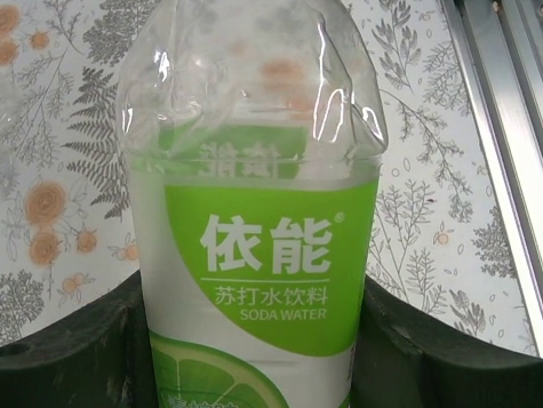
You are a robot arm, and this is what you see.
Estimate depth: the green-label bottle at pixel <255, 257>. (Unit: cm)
8.8
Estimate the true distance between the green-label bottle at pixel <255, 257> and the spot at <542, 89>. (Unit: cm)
36.9
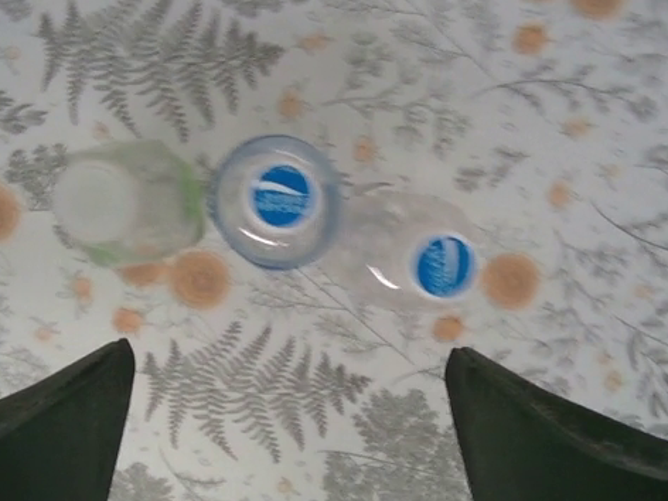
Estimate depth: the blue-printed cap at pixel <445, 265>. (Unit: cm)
22.5
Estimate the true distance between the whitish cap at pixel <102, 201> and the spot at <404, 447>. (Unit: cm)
28.1
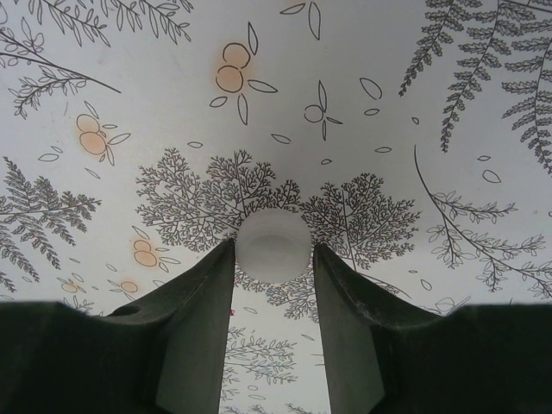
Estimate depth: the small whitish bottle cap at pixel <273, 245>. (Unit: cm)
14.1
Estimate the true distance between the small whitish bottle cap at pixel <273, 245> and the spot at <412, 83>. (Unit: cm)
7.9
